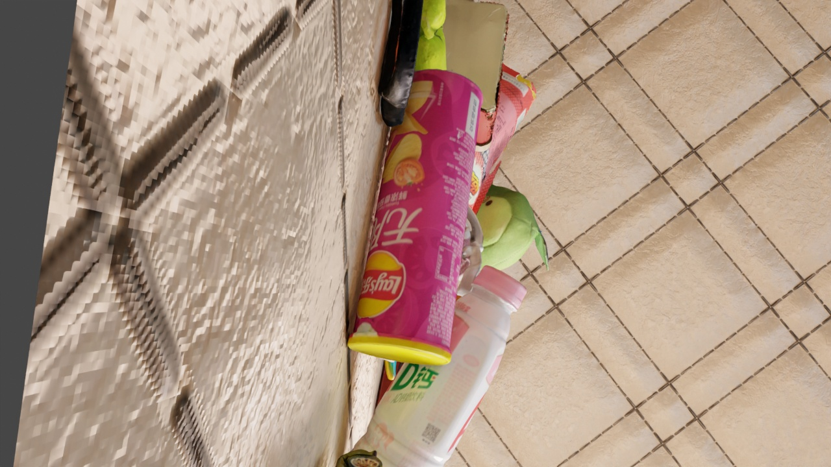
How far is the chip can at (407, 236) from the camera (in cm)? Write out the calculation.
Opposite edges: (433, 70), (397, 361)
Physical span parallel to the image plane ≈ 21.7 cm
Span in pixels = √((433 − 397)² + (361 − 70)²) = 293 px
Focal length ≈ 600 px
Depth = focal length × physical span / span in pixels = 600 × 21.7 / 293 = 44.4 cm
